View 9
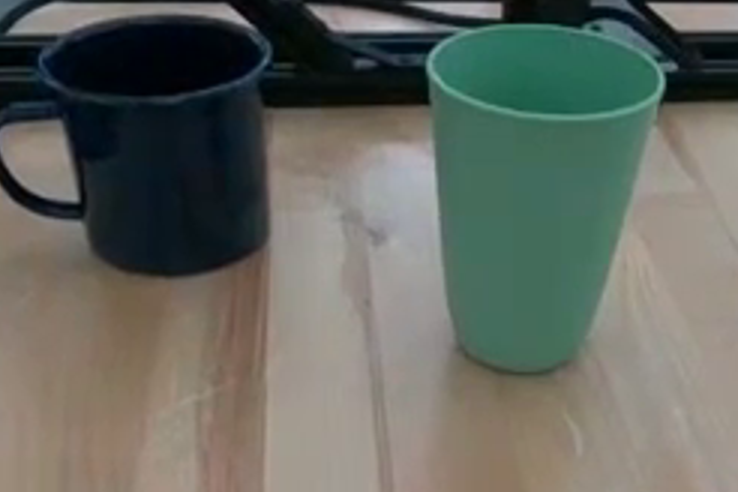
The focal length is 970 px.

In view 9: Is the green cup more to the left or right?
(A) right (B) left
A
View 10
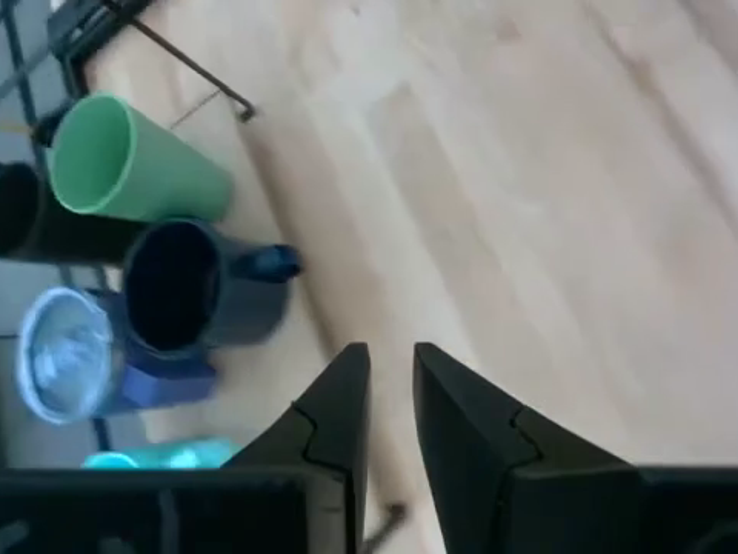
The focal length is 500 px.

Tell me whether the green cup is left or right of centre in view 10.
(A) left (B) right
A
